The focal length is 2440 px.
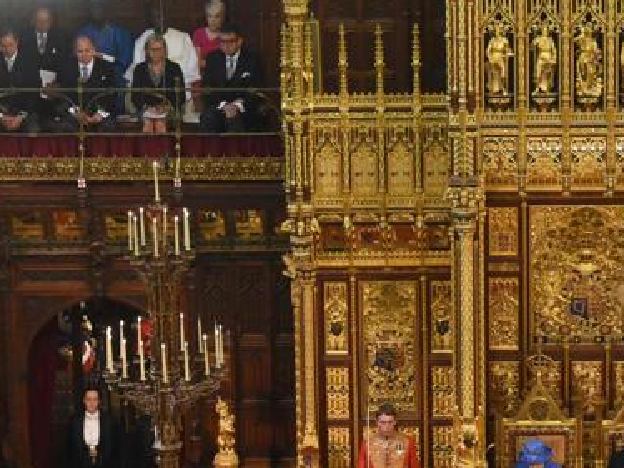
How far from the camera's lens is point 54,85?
70.5ft

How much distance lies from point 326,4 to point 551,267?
3.84 meters

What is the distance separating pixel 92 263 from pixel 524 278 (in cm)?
385

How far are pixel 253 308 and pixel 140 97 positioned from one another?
6.79 feet

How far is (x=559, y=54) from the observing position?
19.2m

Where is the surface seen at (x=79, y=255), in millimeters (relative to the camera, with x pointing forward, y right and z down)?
(21186, -1971, 184)

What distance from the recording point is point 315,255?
20063 millimetres

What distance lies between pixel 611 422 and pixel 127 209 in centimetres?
449

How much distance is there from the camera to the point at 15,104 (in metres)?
21.9

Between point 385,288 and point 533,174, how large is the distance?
1.66 meters

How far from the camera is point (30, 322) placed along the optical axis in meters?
21.4

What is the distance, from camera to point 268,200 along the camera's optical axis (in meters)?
20.8

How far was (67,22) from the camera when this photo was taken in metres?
22.5

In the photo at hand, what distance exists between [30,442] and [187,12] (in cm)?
415

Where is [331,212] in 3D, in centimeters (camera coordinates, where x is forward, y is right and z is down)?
(1989, 16, -18)

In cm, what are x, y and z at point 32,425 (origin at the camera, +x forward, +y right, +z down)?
(2189, -244, 168)

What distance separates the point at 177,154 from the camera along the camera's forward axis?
20.7 metres

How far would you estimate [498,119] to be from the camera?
1930 cm
